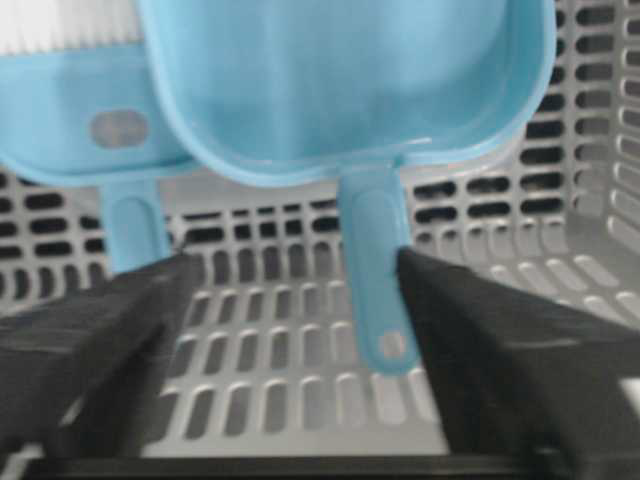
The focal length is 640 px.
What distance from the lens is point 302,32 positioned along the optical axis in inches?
10.14

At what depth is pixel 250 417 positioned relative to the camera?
0.272m

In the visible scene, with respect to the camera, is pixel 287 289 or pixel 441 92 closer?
pixel 441 92

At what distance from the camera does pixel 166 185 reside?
0.887 feet

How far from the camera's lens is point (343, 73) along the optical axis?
0.262 meters

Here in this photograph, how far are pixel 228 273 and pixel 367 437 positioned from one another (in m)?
0.142

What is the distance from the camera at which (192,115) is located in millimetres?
247

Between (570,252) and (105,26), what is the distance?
258 mm

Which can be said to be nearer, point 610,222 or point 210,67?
point 210,67

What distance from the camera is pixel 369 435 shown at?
25.5 centimetres

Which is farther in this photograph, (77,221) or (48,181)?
(77,221)

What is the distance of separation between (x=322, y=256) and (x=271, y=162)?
10.9 centimetres

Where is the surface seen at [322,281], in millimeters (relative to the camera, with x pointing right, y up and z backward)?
(8, -25, -348)

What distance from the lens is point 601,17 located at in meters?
0.312

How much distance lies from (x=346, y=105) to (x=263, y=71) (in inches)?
1.46

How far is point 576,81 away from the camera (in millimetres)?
326

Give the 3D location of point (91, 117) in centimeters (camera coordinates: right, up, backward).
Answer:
(-8.9, 4.9, -26.1)

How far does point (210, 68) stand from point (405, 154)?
0.282 ft

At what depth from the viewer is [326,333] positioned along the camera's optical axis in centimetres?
30.9

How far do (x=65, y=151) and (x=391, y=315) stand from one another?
150mm

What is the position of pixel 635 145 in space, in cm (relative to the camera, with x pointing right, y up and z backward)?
(16.0, 4.4, -31.0)
